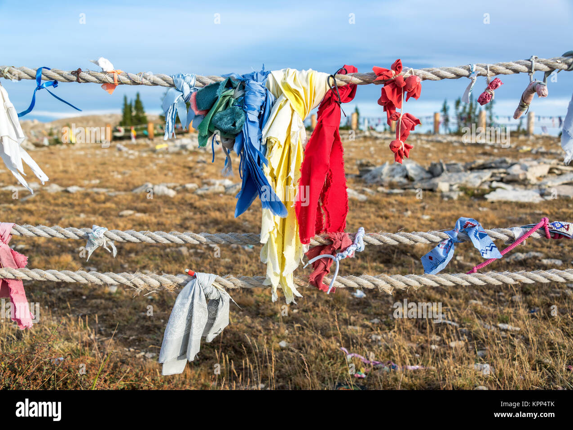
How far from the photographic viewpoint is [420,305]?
410 cm

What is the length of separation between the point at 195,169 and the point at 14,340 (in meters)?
11.3

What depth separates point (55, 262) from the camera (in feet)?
18.2

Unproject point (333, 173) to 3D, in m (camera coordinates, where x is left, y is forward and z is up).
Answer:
(-0.25, 2.19, 0.22)

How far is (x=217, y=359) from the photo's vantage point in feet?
10.7

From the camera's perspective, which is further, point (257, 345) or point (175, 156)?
point (175, 156)

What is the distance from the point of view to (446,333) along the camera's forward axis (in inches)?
144

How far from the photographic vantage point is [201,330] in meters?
2.33

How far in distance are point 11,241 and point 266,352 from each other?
5433 mm

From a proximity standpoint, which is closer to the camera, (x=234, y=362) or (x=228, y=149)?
(x=228, y=149)

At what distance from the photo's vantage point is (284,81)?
2094 millimetres

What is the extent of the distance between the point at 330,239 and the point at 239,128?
2.62 ft

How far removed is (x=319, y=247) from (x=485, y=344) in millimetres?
2039

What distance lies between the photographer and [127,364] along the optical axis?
126 inches

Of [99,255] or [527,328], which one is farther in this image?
[99,255]

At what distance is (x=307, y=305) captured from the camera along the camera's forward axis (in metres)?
4.29

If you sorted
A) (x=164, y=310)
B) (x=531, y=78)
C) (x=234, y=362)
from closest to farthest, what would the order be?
(x=531, y=78)
(x=234, y=362)
(x=164, y=310)

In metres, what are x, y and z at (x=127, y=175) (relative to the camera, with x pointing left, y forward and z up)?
(5.05, 13.08, 1.25)

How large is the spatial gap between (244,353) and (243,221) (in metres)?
4.45

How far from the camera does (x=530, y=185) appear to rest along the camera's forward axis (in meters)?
10.8

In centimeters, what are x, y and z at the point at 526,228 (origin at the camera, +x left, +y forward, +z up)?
(-138, 238, -8)

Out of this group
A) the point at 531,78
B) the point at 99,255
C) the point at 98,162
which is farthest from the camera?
the point at 98,162

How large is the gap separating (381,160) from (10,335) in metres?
14.2
